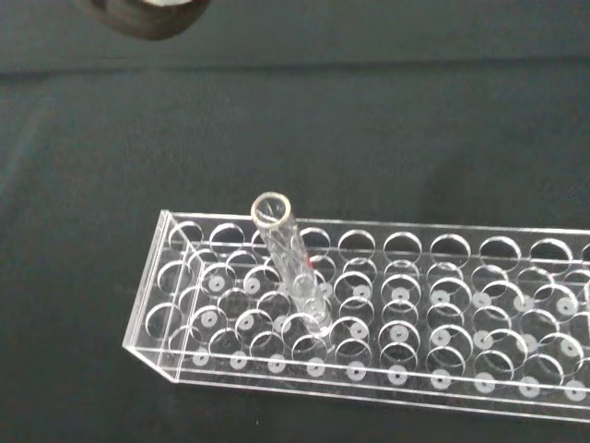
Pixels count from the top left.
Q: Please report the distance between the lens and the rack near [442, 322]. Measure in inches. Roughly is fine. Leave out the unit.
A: 13
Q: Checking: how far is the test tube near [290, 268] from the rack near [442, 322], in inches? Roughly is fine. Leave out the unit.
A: 5
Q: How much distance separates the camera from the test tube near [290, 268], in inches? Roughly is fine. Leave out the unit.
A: 10
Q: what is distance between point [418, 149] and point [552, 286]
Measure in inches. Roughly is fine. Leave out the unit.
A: 5
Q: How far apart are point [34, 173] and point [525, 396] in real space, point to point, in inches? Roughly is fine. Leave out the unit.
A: 15
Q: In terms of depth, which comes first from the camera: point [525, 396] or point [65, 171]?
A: point [525, 396]
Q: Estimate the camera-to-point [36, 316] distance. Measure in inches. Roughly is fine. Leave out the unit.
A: 15
